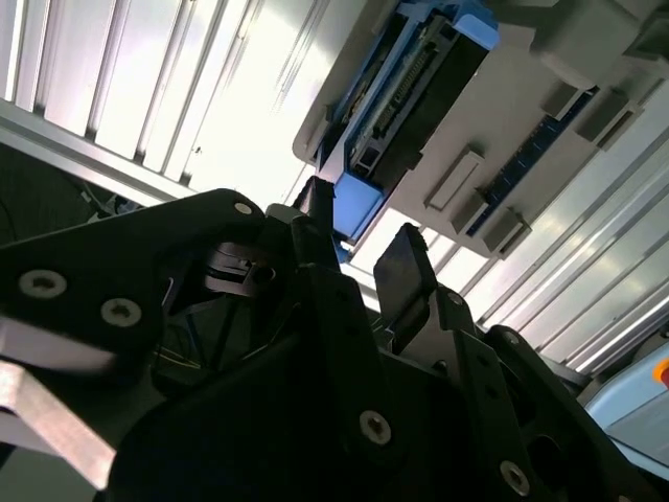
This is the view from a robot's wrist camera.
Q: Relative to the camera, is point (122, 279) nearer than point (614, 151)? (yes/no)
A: Yes
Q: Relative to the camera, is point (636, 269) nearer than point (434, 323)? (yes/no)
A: No
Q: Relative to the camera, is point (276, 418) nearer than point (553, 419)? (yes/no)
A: Yes
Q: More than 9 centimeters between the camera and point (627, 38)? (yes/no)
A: Yes
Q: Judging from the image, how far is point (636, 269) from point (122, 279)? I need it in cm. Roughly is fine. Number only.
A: 45
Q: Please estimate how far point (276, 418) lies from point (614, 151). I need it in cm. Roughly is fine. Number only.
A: 37
